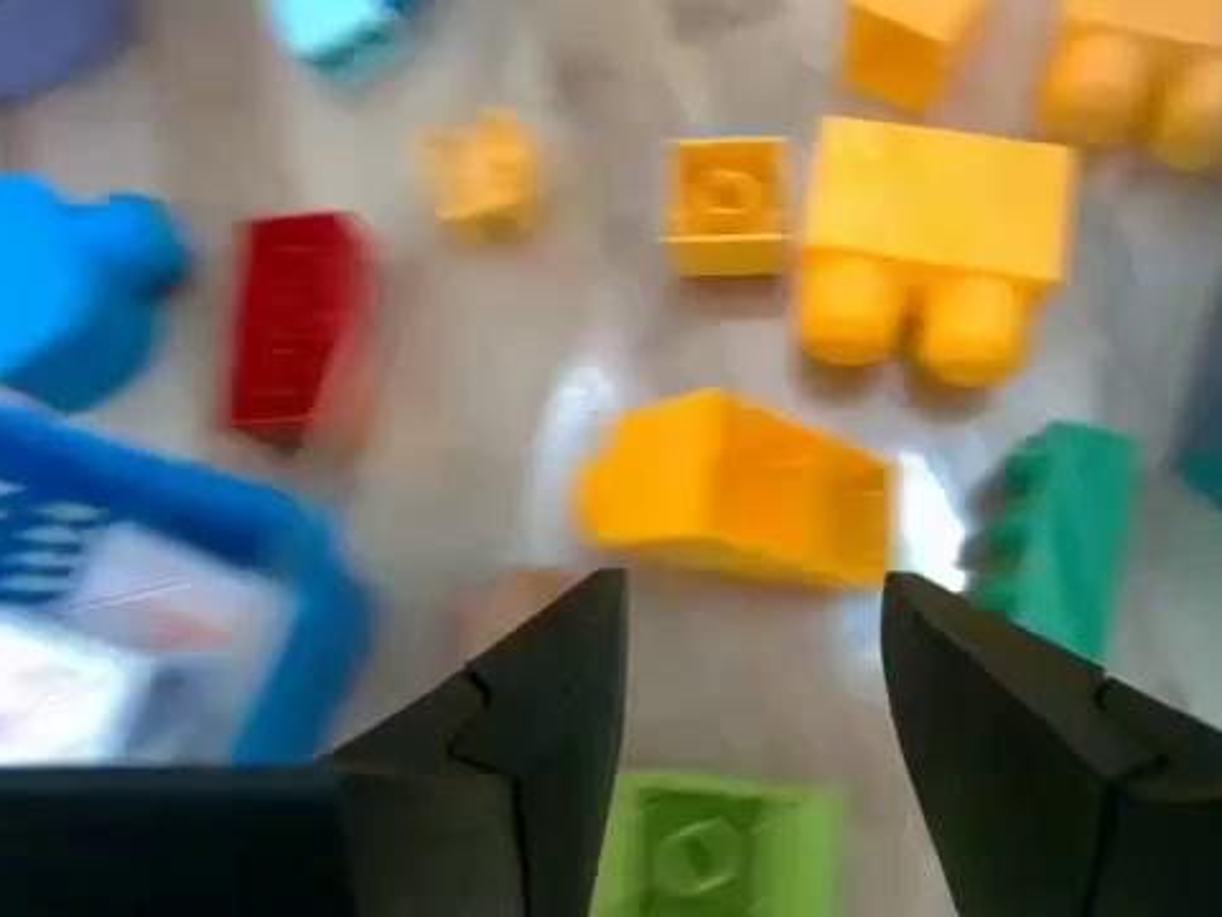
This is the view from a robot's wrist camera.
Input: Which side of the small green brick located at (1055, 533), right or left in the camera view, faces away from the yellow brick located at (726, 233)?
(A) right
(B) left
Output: (A)
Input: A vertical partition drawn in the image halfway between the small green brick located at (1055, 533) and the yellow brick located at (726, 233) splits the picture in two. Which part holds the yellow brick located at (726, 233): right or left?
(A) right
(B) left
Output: (B)
